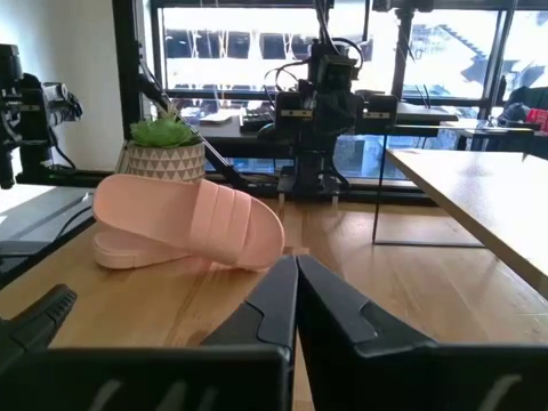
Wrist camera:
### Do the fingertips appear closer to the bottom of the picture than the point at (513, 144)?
Yes.

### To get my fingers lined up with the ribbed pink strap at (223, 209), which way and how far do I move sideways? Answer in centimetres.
Left by 5.9 cm.

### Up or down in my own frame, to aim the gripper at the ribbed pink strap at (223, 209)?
Down.

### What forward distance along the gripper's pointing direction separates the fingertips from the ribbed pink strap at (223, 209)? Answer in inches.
13.0 in.

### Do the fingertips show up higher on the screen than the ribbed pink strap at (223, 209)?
No.

